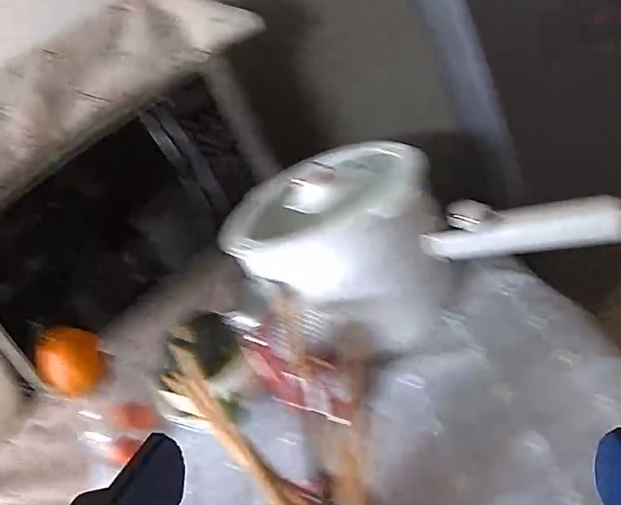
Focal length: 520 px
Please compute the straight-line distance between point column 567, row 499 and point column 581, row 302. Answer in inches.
21.7
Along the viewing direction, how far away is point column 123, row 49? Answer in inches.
24.5
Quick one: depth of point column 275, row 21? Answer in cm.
82.3
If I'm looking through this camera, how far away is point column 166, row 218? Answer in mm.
720
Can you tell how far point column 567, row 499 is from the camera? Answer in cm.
32.7
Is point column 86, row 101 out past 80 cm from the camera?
no
